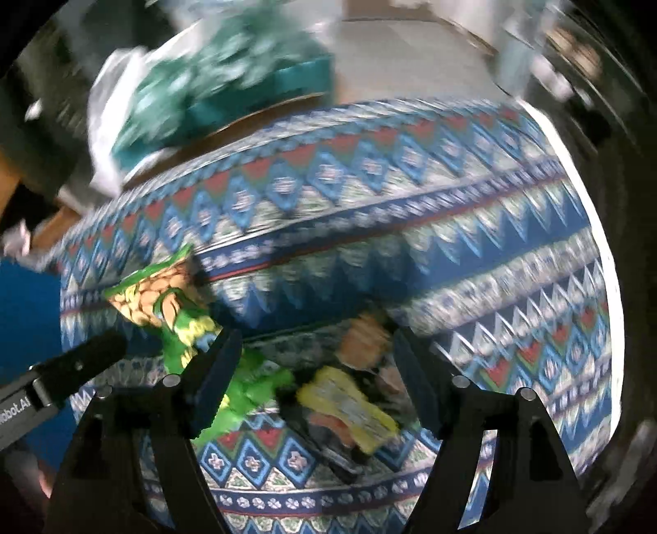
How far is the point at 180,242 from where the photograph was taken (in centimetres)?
19.8

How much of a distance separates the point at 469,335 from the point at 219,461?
222 mm

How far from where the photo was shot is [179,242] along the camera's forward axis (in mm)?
198

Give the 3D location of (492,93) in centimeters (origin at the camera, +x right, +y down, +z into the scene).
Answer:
(70.7, -69.9, 65.7)

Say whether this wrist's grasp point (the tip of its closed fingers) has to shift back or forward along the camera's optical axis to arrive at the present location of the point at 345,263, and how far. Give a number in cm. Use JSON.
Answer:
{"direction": "forward", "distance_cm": 5.2}

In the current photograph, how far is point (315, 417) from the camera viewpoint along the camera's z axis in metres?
0.126

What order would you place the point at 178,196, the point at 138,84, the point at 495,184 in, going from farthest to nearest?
the point at 138,84, the point at 178,196, the point at 495,184

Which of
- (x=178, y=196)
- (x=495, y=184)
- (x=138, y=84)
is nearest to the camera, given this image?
(x=495, y=184)

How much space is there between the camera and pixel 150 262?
197mm

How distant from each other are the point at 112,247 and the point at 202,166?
0.133 metres

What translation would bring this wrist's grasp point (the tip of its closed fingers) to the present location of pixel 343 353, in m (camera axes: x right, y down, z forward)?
(0.013, 0.012, 0.005)

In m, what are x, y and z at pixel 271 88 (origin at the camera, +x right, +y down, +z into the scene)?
(-0.062, -0.235, 0.273)

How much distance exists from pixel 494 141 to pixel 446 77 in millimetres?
894

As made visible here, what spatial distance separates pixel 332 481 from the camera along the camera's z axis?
13.9 cm

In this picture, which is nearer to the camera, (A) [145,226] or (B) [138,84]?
(A) [145,226]

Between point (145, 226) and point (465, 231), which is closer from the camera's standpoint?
point (465, 231)

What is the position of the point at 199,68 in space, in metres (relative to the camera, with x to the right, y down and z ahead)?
(-0.143, -0.239, 0.211)

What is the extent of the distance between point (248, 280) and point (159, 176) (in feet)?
0.464

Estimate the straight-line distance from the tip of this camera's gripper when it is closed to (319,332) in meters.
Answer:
0.047

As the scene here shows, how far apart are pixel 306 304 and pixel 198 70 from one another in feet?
0.979

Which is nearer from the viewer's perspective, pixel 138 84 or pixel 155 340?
pixel 155 340

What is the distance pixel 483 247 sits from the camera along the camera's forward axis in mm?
169

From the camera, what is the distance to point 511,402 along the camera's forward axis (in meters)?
0.059

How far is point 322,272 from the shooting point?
181 millimetres

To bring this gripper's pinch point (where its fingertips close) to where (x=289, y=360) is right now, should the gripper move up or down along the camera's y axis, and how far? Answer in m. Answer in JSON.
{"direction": "down", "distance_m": 0.031}

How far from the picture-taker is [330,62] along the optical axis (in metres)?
0.266
